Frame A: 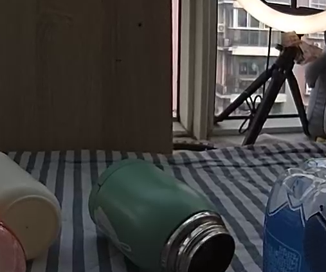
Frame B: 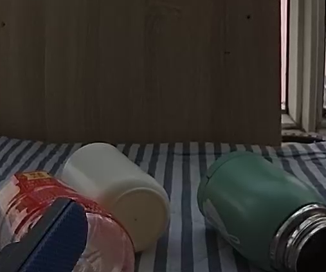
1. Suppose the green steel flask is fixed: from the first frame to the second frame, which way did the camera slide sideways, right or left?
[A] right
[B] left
[B] left
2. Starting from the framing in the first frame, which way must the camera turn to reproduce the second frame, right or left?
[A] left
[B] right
[A] left
